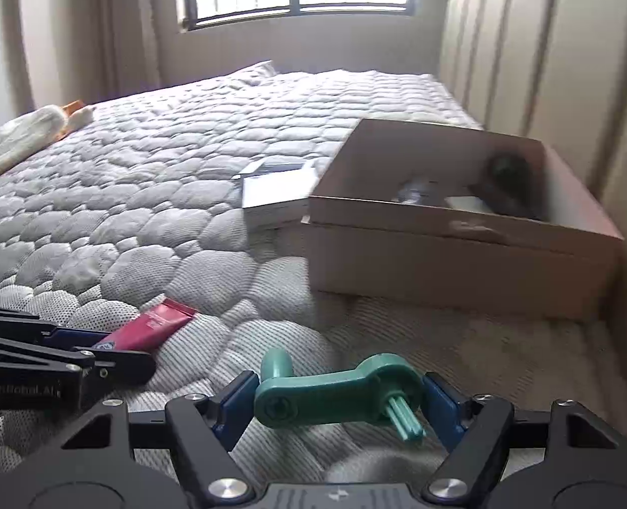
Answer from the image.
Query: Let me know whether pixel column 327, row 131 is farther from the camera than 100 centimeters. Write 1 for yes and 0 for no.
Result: 0
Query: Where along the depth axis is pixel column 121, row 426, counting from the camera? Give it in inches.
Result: About 2.9 inches.
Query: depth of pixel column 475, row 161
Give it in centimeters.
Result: About 34.9 centimeters.
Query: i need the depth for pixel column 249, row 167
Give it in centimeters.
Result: About 40.2 centimeters.
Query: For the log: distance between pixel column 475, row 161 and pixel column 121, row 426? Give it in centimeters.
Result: About 37.3 centimeters.
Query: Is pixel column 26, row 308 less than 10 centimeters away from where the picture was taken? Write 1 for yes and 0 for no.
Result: 0
